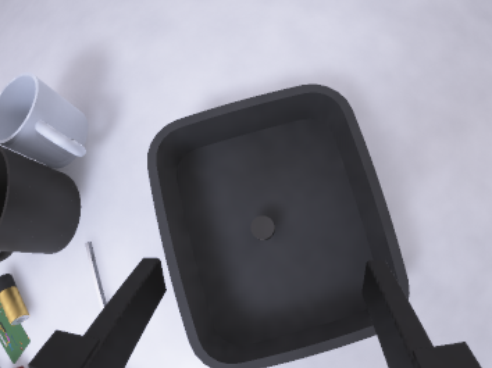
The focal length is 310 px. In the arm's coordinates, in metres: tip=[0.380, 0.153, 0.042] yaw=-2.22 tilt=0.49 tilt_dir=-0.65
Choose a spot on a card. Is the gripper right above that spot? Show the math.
Card: at (2, 329)
Spot straight below the gripper: (269, 269)
Offset right in the picture: about -0.314 m
Offset up in the picture: about -0.093 m
Picture right, in the arm's axes = (cos(yaw), sin(yaw)) = (cos(-2.22), sin(-2.22)) = (-0.605, -0.797)
Picture up, in the arm's axes = (-sin(yaw), cos(yaw)) = (0.797, -0.605)
Move = offset right * picture right + offset up * picture up = -0.314 * (-0.605, -0.797) + (-0.093) * (0.797, -0.605) = (0.116, 0.307) m
Target = tip + move = (0.380, 0.153) + (0.116, 0.307) = (0.496, 0.460) m
Length of the move = sqrt(0.116^2 + 0.307^2) = 0.328 m
Lined up (within 0.02 m)? 0.328 >= 0.02, so no
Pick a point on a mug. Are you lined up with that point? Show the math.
Mug: at (27, 211)
Spot straight below the gripper: (269, 269)
Offset right in the picture: about -0.186 m
Offset up in the picture: about 0.036 m
Picture right, in the arm's axes = (cos(yaw), sin(yaw)) = (cos(-2.22), sin(-2.22)) = (-0.605, -0.797)
Picture up, in the arm's axes = (-sin(yaw), cos(yaw)) = (0.797, -0.605)
Move = offset right * picture right + offset up * picture up = -0.186 * (-0.605, -0.797) + 0.036 * (0.797, -0.605) = (0.141, 0.126) m
Target = tip + move = (0.380, 0.153) + (0.141, 0.126) = (0.521, 0.279) m
Length of the move = sqrt(0.141^2 + 0.126^2) = 0.189 m
Lined up (within 0.02 m)? 0.189 >= 0.02, so no
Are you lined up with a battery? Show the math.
Battery: at (10, 299)
Spot straight below the gripper: (269, 269)
Offset right in the picture: about -0.267 m
Offset up in the picture: about -0.047 m
Picture right, in the arm's axes = (cos(yaw), sin(yaw)) = (cos(-2.22), sin(-2.22)) = (-0.605, -0.797)
Picture up, in the arm's axes = (-sin(yaw), cos(yaw)) = (0.797, -0.605)
Move = offset right * picture right + offset up * picture up = -0.267 * (-0.605, -0.797) + (-0.047) * (0.797, -0.605) = (0.124, 0.241) m
Target = tip + move = (0.380, 0.153) + (0.124, 0.241) = (0.504, 0.394) m
Length of the move = sqrt(0.124^2 + 0.241^2) = 0.271 m
Lined up (within 0.02 m)? 0.271 >= 0.02, so no
